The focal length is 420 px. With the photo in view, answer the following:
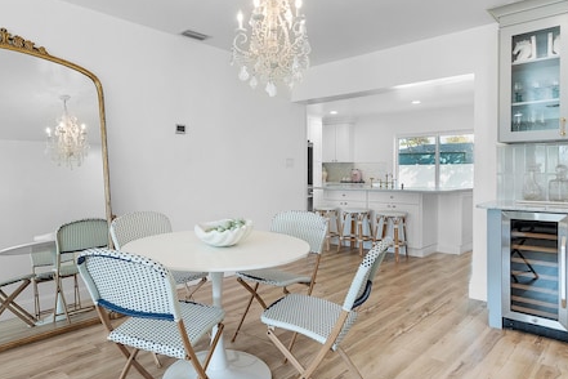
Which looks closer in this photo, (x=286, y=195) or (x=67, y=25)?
(x=67, y=25)

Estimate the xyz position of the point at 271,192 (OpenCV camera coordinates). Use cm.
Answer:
(-17, 4, 512)

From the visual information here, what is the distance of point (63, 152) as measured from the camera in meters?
3.11

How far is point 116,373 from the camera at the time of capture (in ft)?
7.88

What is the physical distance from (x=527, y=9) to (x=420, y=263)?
308cm

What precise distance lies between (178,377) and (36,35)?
8.68 feet

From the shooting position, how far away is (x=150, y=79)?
12.4 ft

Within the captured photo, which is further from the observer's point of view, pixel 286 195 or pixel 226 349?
pixel 286 195

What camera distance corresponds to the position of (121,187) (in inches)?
140

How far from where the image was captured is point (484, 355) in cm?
276

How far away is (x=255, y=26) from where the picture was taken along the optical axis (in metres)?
2.40

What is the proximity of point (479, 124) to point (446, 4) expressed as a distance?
44.7 inches

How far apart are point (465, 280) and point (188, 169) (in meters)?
3.12

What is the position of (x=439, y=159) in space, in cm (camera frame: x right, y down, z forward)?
(304, -60, 836)

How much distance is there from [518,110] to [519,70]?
0.32 metres

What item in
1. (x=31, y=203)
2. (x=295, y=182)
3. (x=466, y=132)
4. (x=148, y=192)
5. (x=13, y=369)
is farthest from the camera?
(x=466, y=132)

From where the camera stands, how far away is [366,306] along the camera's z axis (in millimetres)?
3652

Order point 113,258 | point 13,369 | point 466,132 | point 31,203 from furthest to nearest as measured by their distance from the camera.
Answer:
point 466,132 → point 31,203 → point 13,369 → point 113,258

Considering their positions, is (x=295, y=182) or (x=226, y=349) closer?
(x=226, y=349)

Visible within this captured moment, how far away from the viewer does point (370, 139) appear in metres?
8.95

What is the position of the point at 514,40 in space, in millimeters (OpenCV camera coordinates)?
(1849, -1202, 3440)

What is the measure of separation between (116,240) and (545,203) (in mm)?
3153

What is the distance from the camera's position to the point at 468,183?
27.0 feet
